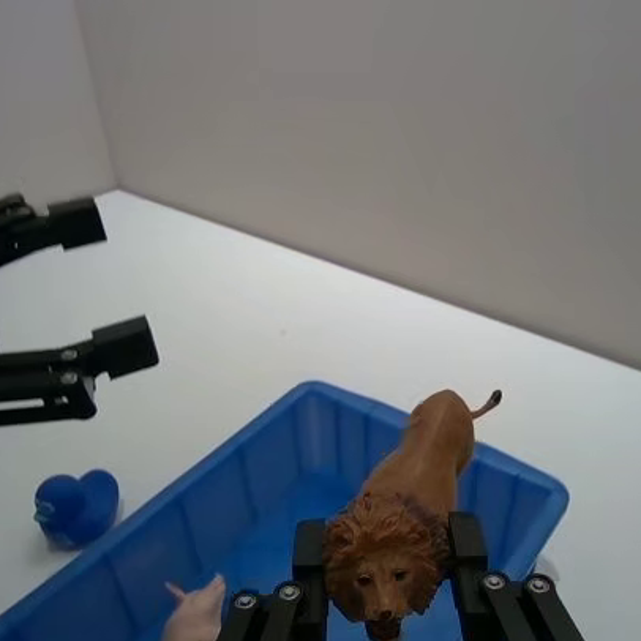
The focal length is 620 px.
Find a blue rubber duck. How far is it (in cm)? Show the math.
Position in the image: (78, 506)
Edges: (35, 509), (117, 509)
Apparent size = 117 - 35 = 82 px
Actual size ~ 4.7 cm
Depth = focal length * actual size / apparent size = 620 * 4.7 / 82 = 35.5 cm
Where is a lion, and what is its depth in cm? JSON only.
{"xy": [416, 479], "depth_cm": 17.7}
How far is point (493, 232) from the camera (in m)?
0.57
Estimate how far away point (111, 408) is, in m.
0.50
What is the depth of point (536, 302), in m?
0.58
